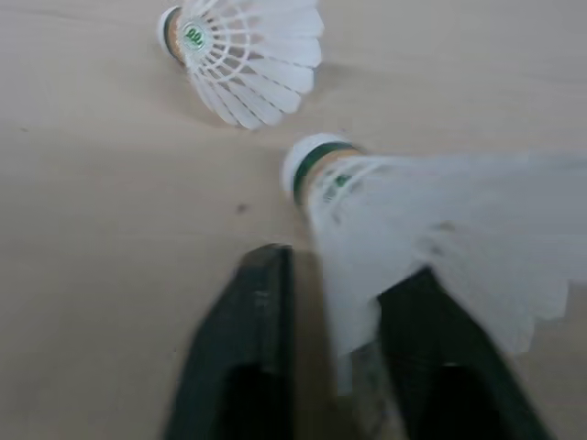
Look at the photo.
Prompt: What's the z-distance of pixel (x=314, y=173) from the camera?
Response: 0.110 meters

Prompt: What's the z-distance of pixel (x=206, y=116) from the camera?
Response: 0.159 meters

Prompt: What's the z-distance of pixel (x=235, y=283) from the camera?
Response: 0.073 meters

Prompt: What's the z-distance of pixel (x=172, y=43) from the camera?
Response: 0.167 meters

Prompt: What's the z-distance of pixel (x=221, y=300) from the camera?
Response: 0.069 meters

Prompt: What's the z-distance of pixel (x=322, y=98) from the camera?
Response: 0.174 meters

